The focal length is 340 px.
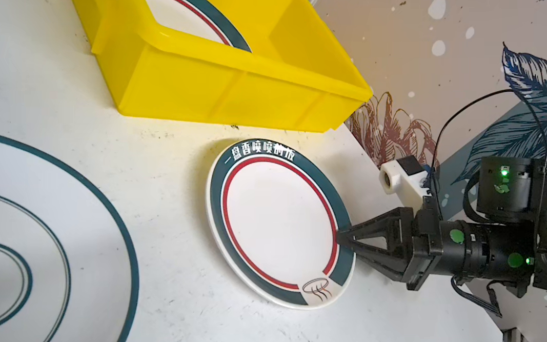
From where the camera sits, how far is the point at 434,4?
58.6 cm

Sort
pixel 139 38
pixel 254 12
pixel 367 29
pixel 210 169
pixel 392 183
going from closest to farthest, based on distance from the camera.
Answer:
pixel 139 38, pixel 210 169, pixel 392 183, pixel 254 12, pixel 367 29

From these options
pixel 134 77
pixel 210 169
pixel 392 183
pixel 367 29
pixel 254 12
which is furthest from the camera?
pixel 367 29

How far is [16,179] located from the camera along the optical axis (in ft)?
0.772

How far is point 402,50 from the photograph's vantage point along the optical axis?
631 millimetres

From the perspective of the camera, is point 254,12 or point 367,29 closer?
point 254,12

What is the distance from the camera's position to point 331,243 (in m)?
0.387

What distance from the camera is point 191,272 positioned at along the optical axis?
0.911 feet

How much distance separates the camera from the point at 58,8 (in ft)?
1.235

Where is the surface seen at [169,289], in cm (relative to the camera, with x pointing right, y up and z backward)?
(-7.5, -8.3, -25.9)

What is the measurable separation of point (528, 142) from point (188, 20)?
1.780ft

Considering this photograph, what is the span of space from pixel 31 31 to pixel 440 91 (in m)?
0.578

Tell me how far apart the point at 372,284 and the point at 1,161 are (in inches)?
14.41

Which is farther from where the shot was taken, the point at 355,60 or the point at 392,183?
the point at 355,60

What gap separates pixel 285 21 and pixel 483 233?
44.8 centimetres

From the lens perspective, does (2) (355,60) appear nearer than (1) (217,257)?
No

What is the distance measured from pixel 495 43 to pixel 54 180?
2.016 feet

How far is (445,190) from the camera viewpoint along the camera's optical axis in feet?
2.040

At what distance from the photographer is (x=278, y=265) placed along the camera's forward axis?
12.97 inches

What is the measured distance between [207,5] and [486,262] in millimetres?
472

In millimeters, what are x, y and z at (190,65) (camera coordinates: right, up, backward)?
(-72, 88, -325)

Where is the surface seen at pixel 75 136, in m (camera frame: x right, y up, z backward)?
(-0.157, 0.025, -0.295)

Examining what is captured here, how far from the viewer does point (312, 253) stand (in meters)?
0.366
